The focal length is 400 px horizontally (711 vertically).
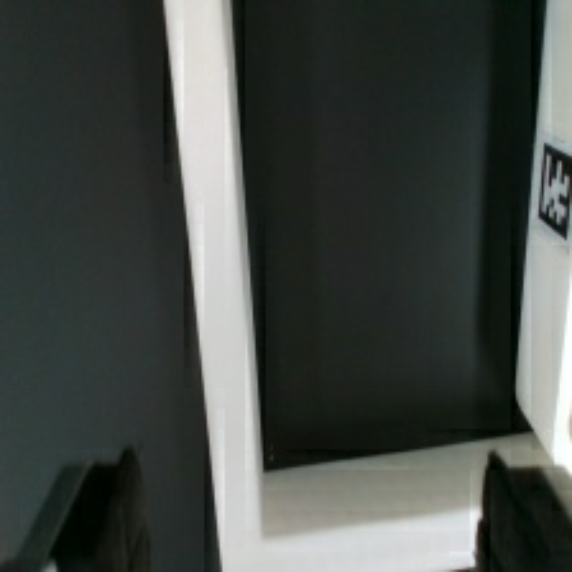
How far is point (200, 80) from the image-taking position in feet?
0.505

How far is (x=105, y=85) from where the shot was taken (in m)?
0.178

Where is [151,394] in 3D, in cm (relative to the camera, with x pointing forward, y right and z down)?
(20.9, -7.2, 3.3)

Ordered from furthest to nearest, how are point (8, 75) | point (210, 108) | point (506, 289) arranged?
point (506, 289)
point (8, 75)
point (210, 108)

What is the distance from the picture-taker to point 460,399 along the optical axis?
21.6 cm

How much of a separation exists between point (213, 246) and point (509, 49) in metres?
0.138

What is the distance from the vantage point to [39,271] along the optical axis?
19.4 cm

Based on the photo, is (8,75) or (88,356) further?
(88,356)

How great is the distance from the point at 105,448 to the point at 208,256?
97mm

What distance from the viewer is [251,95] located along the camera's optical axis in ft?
0.592

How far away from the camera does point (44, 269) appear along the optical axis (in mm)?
194

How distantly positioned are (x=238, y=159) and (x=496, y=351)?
0.472 ft

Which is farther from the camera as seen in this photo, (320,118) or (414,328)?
(414,328)

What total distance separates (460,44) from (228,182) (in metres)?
0.107

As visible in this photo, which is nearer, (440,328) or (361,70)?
(361,70)

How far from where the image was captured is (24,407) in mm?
209

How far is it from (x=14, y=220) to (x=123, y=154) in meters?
0.056

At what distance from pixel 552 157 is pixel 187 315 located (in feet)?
0.568

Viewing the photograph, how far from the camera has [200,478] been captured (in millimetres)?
221

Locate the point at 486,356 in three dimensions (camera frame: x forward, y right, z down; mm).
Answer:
(210, 102, 22)

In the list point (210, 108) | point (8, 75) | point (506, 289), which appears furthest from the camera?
point (506, 289)

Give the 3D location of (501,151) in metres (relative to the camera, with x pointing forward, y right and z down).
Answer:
(0.188, 0.098, -0.034)

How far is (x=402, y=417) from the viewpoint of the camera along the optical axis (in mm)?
218
